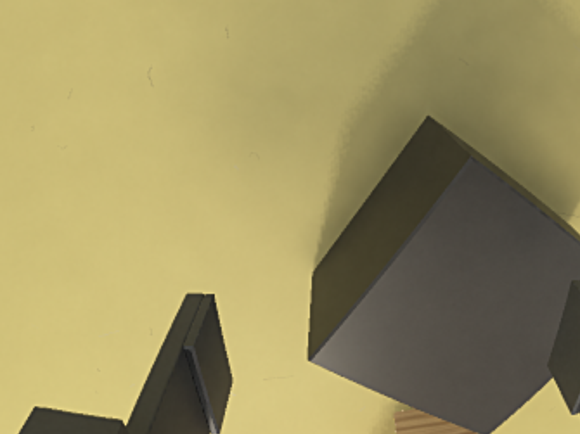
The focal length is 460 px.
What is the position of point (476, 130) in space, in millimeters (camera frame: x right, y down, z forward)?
(68, -32, 154)

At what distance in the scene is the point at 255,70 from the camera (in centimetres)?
15.3

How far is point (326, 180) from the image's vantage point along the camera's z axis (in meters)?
0.167

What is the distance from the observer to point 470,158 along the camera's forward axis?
0.105 metres

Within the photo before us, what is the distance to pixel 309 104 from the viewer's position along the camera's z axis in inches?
6.15

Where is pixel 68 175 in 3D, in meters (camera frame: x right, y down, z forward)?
(-0.092, -0.017, 0.175)

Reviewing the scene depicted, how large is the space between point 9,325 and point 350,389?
18.4 cm

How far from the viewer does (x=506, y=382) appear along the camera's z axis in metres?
0.133

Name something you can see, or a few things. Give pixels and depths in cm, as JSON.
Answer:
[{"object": "box", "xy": [449, 286], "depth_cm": 11.9}]

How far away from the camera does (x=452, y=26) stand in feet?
0.461

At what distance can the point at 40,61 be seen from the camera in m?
0.156

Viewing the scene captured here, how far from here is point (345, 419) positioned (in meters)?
0.217
